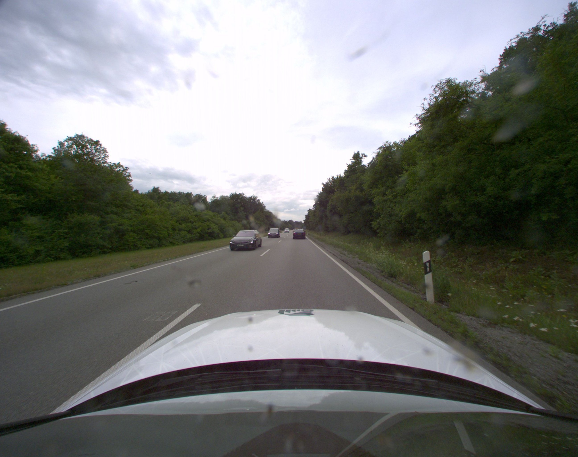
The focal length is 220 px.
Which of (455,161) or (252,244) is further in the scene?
(252,244)

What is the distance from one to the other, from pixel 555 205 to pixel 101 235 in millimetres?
27804

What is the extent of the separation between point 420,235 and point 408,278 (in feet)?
23.4

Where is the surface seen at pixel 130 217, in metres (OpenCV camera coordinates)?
(-18.11, -1.05, 24.11)

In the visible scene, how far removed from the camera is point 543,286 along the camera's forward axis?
16.4ft

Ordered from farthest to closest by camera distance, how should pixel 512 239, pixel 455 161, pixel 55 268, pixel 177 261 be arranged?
pixel 55 268
pixel 177 261
pixel 455 161
pixel 512 239

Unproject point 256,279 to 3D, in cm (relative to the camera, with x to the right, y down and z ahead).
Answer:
(-110, 156, 654)

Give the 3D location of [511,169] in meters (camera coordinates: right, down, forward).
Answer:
(7.16, -1.86, 7.08)

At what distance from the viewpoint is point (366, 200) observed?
2152 cm

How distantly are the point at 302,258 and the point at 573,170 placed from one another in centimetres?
895

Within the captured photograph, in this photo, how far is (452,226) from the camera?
10.4 metres

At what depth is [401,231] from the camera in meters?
13.8

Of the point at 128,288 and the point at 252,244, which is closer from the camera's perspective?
the point at 128,288

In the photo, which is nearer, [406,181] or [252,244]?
[406,181]

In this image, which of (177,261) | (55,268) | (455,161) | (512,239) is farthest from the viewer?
(55,268)

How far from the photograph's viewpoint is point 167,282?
250 inches

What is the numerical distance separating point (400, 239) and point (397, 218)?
1.90 meters

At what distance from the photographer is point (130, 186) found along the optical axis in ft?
88.4

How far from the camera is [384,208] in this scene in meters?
14.8

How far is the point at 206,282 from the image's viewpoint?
618cm

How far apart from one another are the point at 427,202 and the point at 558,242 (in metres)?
3.87

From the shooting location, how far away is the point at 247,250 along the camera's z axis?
15.9 m

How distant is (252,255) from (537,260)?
11.3 metres
